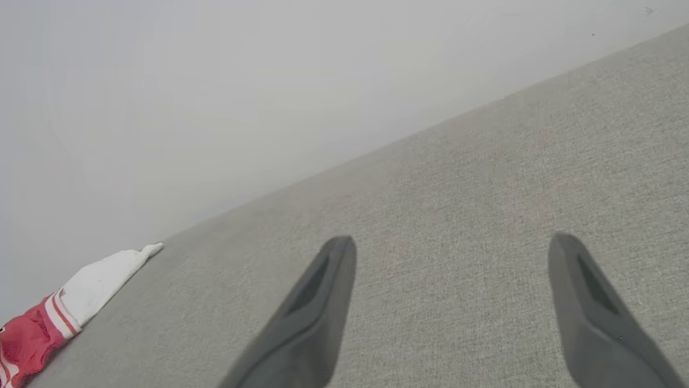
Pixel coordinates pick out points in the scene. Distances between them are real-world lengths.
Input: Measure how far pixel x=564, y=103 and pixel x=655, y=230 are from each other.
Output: Around 16.0 cm, point to point.
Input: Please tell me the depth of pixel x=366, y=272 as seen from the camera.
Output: That's 31.8 cm.
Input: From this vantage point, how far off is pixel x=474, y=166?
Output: 33.8 cm from the camera.
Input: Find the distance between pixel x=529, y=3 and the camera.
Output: 50.1 cm from the camera.
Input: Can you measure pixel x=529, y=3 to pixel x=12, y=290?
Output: Best guess: 101.2 cm.
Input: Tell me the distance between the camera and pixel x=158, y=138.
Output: Depth: 72.1 cm.
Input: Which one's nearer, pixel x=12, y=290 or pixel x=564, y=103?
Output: Pixel x=564, y=103 is closest.
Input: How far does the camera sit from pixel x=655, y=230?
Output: Its depth is about 20.8 cm.
